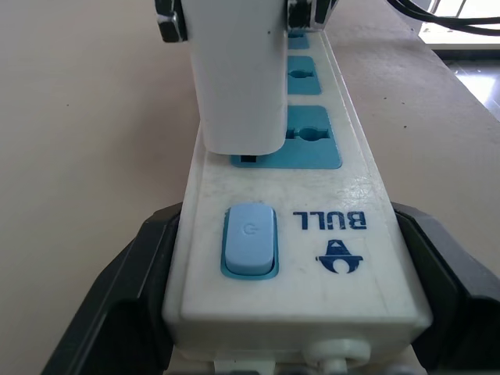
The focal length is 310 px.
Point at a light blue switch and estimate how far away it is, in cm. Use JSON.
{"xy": [250, 238], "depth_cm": 7.3}
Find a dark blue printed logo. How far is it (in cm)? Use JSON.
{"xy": [332, 221], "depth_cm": 8.0}
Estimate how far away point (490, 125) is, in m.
0.161
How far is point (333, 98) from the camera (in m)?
0.122
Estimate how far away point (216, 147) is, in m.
0.090
